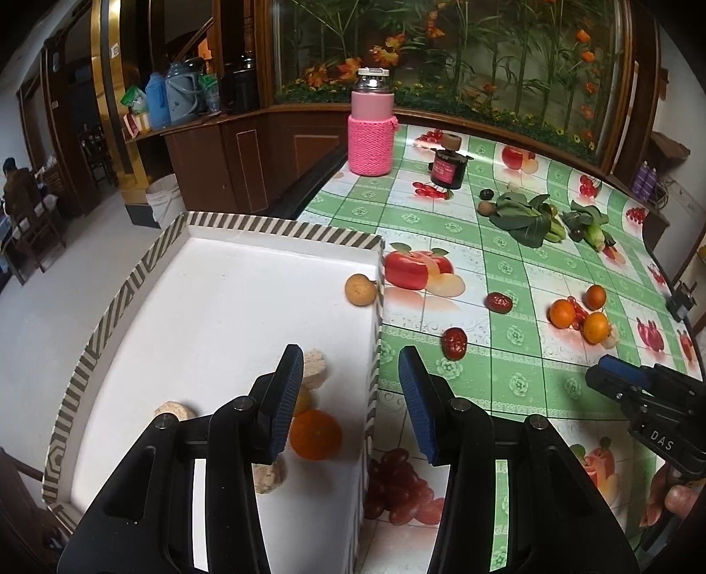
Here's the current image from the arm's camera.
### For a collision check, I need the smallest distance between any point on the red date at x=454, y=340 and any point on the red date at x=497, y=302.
5.5 centimeters

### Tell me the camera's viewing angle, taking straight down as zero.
43 deg

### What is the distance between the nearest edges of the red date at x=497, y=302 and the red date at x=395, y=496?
18.0 centimeters

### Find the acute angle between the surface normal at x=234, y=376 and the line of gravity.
0 deg

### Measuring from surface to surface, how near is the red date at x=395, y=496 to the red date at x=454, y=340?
10.6 centimeters

